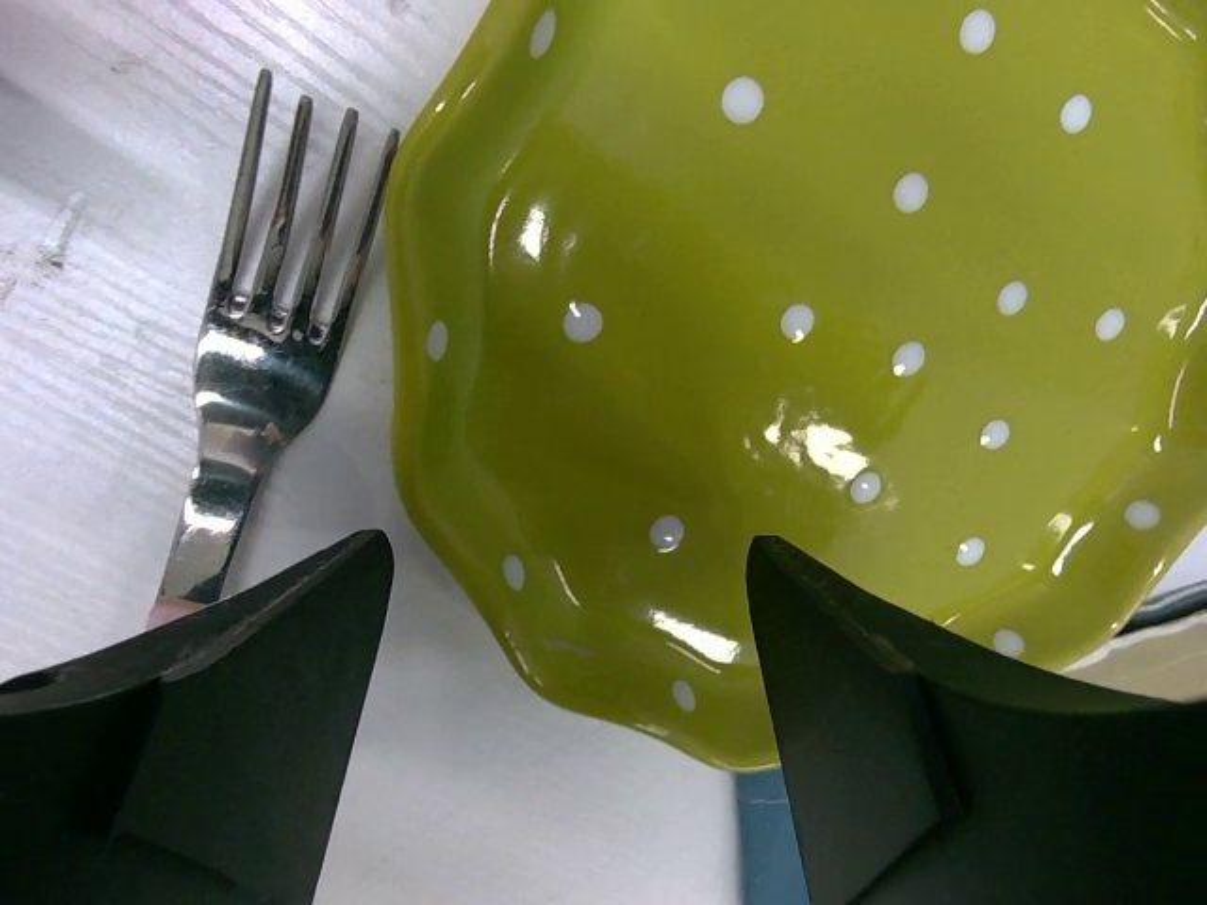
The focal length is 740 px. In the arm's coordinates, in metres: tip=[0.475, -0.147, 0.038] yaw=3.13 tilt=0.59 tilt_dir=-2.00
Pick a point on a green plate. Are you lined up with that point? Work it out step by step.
Green plate: pixel (840, 278)
Going straight down, the gripper lands at: (561, 533)
Error right in the picture ~ 0.057 m
Error up in the picture ~ 0.052 m
Picture right, in the arm's axes = (cos(yaw), sin(yaw)) = (cos(3.13), sin(3.13)) = (-1.000, 0.012)
Picture up, in the arm's axes = (-sin(yaw), cos(yaw)) = (-0.012, -1.000)
Move = error right * picture right + error up * picture up = 0.057 * (-1.000, 0.012) + 0.052 * (-0.012, -1.000) = (-0.058, -0.051) m
New position = tip + move = (0.475, -0.147) + (-0.058, -0.051) = (0.417, -0.198) m
Length of the move = sqrt((-0.058)**2 + (-0.051)**2) = 0.077 m
Lined up (within 0.02 m)? 0.077 >= 0.02, so no
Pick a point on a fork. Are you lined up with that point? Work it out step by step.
Fork: pixel (270, 349)
Going straight down, the gripper lands at: (561, 533)
Error right in the picture ~ -0.052 m
Error up in the picture ~ 0.040 m
Picture right, in the arm's axes = (cos(yaw), sin(yaw)) = (cos(3.13), sin(3.13)) = (-1.000, 0.012)
Picture up, in the arm's axes = (-sin(yaw), cos(yaw)) = (-0.012, -1.000)
Move = error right * picture right + error up * picture up = -0.052 * (-1.000, 0.012) + 0.040 * (-0.012, -1.000) = (0.052, -0.041) m
New position = tip + move = (0.475, -0.147) + (0.052, -0.041) = (0.527, -0.188) m
Length of the move = sqrt(0.052**2 + (-0.041)**2) = 0.066 m
Lined up (within 0.02 m)? 0.066 >= 0.02, so no
